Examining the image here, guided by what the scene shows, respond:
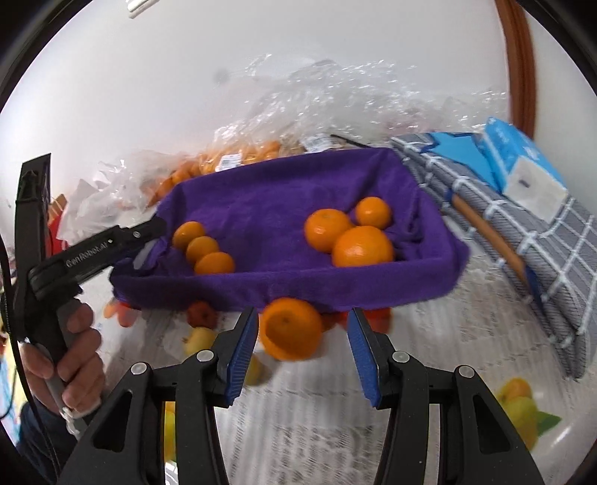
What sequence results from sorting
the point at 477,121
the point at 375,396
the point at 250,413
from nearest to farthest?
1. the point at 375,396
2. the point at 250,413
3. the point at 477,121

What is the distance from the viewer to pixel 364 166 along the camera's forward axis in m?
0.265

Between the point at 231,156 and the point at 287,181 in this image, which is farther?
the point at 231,156

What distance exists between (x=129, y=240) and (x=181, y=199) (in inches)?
7.92

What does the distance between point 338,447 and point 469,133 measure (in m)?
0.427

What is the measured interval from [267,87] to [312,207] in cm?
29.9

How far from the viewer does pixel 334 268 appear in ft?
0.466

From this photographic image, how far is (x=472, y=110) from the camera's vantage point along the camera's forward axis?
30.0 cm

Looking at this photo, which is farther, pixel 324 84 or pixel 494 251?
pixel 324 84

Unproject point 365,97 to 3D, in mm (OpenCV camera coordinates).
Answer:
(113, -281, 331)

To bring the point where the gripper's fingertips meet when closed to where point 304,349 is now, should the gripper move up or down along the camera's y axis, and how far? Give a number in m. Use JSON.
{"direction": "down", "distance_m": 0.020}

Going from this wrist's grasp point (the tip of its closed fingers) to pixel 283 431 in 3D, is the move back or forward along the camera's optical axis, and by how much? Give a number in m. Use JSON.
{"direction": "back", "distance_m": 0.022}

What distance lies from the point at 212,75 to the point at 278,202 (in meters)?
0.344

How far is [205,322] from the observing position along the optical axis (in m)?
0.162

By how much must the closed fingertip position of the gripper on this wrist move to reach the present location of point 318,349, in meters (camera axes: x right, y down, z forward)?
(0.010, 0.027, 0.016)

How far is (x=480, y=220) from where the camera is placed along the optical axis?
0.156 metres

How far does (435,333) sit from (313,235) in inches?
4.74

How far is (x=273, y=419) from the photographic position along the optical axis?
11.4 centimetres

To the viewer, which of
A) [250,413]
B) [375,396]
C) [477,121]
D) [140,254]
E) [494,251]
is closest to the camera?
[375,396]

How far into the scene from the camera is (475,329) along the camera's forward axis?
0.404ft

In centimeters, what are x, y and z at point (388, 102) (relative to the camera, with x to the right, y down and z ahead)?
(15.5, -27.0, 32.4)

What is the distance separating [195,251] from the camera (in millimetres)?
198

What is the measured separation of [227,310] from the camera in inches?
6.91

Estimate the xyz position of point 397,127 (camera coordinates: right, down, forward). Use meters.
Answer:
(0.157, -0.210, 0.317)

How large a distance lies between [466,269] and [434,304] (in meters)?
0.050

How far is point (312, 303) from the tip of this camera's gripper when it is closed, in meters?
0.026

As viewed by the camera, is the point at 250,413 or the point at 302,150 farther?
the point at 302,150
